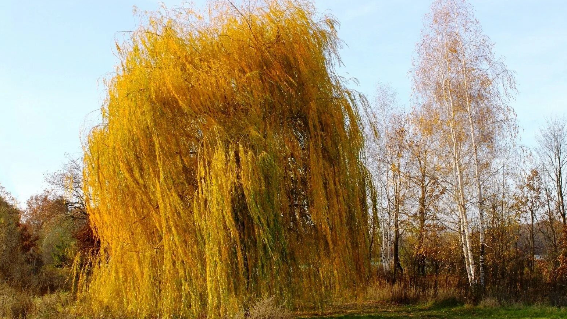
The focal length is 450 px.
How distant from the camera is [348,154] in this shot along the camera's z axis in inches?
436

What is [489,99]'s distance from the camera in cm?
1553

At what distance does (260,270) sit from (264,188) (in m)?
1.74

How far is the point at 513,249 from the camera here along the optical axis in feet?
57.0

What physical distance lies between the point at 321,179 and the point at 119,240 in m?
4.84

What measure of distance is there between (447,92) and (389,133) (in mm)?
5805

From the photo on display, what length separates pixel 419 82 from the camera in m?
16.6

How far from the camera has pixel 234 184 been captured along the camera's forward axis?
30.8 ft

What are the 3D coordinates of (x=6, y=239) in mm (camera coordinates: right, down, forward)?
(-11140, 3227, 17696)

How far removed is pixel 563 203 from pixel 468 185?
40.6 ft

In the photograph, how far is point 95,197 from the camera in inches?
412

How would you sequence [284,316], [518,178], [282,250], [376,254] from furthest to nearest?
1. [518,178]
2. [376,254]
3. [282,250]
4. [284,316]

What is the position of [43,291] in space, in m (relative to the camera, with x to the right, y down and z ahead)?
(-8.33, 4.59, 15.29)

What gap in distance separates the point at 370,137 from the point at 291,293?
498 inches

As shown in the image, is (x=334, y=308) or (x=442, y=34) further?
(x=442, y=34)

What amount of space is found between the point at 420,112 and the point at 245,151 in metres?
9.30

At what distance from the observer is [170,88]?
991 cm

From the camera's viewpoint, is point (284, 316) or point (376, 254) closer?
point (284, 316)

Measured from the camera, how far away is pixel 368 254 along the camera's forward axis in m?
11.1

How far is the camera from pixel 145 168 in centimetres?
987

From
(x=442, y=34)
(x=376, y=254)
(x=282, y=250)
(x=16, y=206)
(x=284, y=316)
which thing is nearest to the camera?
(x=284, y=316)

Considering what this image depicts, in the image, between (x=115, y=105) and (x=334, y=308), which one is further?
(x=334, y=308)

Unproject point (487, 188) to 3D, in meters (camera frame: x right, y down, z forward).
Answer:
(7.44, 1.05, 17.10)
